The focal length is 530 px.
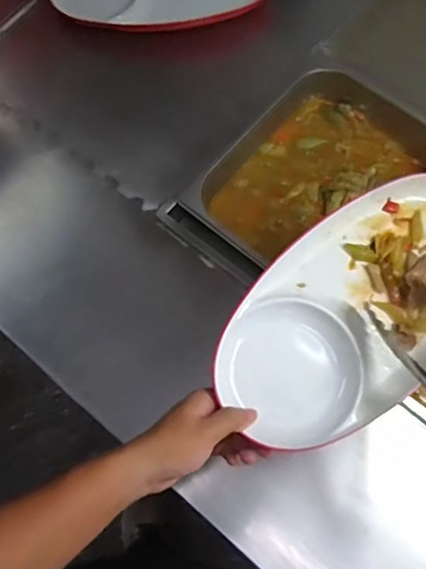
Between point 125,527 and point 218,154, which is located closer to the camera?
point 218,154

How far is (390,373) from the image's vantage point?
20.43 inches

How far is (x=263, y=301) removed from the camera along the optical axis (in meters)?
0.521

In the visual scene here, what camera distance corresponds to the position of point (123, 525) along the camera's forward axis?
1.245m

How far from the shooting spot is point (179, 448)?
459 mm

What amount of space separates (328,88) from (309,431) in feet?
1.738

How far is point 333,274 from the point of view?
55.3cm

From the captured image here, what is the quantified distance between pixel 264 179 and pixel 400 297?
1.055 feet

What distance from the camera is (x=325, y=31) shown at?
2.761ft

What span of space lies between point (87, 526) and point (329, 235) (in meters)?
0.359

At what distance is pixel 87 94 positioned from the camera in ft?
2.605

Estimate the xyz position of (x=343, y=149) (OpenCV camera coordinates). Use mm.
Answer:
(194, -198, 808)

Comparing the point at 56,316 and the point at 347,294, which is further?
the point at 56,316

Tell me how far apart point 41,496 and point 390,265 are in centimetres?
39.4

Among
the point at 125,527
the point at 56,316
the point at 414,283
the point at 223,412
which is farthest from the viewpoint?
the point at 125,527

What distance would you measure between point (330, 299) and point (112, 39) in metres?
0.549

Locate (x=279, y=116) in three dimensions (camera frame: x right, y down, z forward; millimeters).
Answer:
(100, -254, 828)

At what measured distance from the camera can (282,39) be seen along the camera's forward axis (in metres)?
0.847

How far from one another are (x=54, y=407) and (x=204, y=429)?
1.057m

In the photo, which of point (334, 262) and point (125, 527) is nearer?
point (334, 262)

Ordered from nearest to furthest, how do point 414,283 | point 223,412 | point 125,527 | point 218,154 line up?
1. point 223,412
2. point 414,283
3. point 218,154
4. point 125,527

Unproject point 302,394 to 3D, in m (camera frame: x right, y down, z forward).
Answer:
(0.085, 0.106, 0.510)

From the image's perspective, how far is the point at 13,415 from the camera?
1390mm
